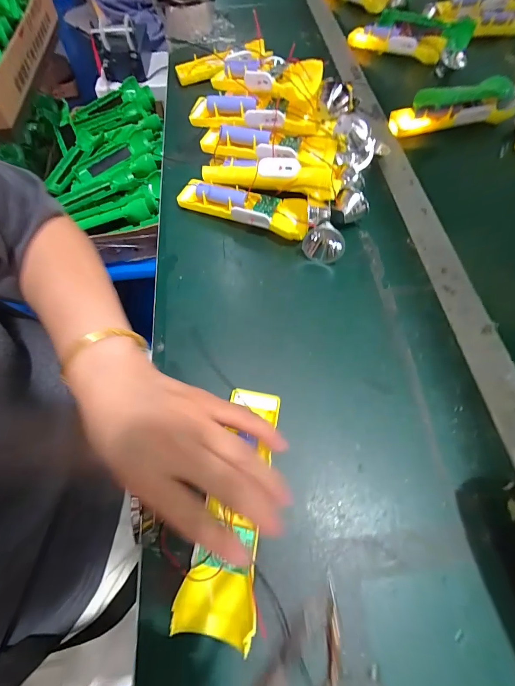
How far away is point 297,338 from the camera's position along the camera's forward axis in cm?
32.2

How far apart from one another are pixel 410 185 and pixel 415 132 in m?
0.124

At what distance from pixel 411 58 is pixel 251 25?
327 mm

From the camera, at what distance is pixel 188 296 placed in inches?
13.45

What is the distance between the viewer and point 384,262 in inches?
14.41

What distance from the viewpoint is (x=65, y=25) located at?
1.222 metres

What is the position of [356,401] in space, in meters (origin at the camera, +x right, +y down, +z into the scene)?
(0.089, 0.051, 0.299)

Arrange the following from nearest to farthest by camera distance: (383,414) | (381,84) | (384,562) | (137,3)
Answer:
(384,562)
(383,414)
(381,84)
(137,3)

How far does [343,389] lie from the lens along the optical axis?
303 mm

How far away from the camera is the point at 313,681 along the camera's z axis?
0.122 meters

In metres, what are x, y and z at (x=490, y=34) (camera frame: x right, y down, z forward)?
(0.448, -0.600, 0.602)

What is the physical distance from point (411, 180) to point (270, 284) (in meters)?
0.250

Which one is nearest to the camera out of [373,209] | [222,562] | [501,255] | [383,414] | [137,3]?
[222,562]

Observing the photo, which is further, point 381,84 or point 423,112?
point 381,84

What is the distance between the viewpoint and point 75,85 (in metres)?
1.464

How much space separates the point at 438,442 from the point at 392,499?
0.063 m

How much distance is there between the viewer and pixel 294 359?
31.7 centimetres

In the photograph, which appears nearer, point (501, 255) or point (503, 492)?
point (503, 492)

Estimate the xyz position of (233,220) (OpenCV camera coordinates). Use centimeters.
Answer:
(-3.1, -15.2, 37.5)

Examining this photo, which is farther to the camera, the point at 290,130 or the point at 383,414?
the point at 290,130

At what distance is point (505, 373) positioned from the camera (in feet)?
1.008

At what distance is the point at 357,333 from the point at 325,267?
3.47 inches

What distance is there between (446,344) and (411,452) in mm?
114
